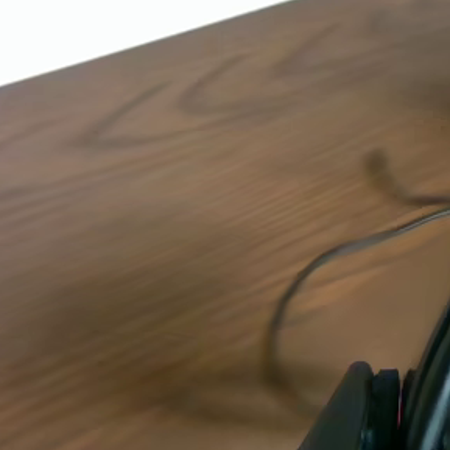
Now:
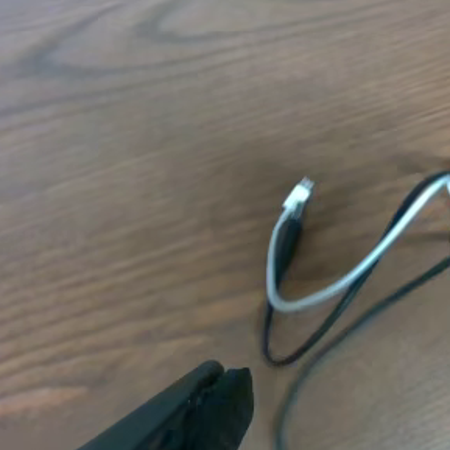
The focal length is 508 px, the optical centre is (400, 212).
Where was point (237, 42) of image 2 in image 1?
[43, 195]
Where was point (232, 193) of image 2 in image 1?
[46, 343]
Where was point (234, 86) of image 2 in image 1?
[42, 237]
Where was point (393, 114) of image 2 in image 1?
[205, 242]
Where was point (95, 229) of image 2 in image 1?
out of view
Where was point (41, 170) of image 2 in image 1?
out of view
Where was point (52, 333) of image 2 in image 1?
out of view
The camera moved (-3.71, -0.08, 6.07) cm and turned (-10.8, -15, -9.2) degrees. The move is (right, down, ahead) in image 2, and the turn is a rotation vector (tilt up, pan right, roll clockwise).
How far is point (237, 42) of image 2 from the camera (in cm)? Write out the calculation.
Same point in image 1: (43, 195)
Lens distortion: too large to triangulate
Estimated depth ≈ 38.7 cm
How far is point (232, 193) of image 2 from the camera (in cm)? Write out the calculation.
Same point in image 1: (46, 343)
Lens distortion: too large to triangulate
Estimated depth ≈ 33.6 cm
